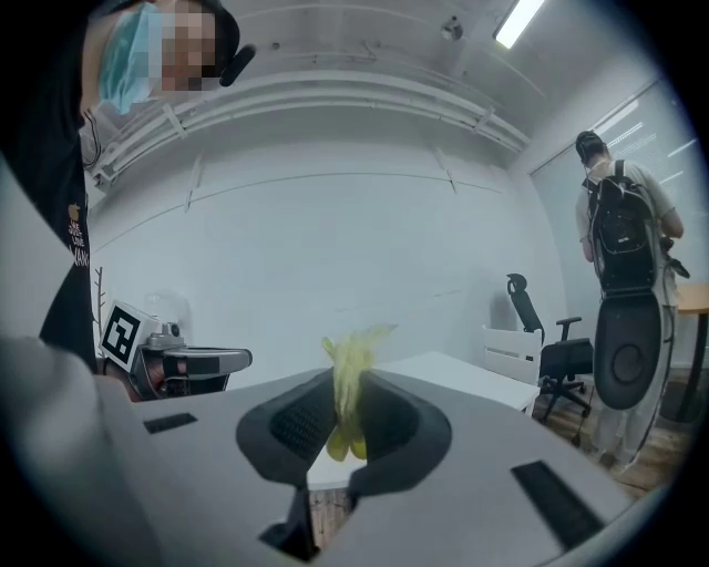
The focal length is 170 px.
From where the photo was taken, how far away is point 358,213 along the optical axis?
1.200 metres

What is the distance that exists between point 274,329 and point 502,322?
193.1 cm

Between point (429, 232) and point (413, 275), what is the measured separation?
1.320ft

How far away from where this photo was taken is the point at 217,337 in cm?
95.9

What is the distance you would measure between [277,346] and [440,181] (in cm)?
197.3

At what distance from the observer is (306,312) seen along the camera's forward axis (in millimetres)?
1063

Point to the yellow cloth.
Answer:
(355,349)

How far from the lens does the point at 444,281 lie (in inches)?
47.45

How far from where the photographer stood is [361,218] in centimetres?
119.7

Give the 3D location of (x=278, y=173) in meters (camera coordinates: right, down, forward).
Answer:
(-0.594, -0.912, 1.171)

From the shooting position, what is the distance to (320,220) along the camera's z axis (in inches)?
45.56

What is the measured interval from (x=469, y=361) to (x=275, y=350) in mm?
1494

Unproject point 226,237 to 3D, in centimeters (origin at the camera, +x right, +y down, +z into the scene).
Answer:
(-92.0, -34.3, 105.3)

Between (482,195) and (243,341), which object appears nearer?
(243,341)

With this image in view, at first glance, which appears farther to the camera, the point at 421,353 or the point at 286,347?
the point at 421,353

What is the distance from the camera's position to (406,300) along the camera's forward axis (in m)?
1.150

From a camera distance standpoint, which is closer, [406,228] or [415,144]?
[406,228]

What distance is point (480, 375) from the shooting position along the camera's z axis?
491 mm
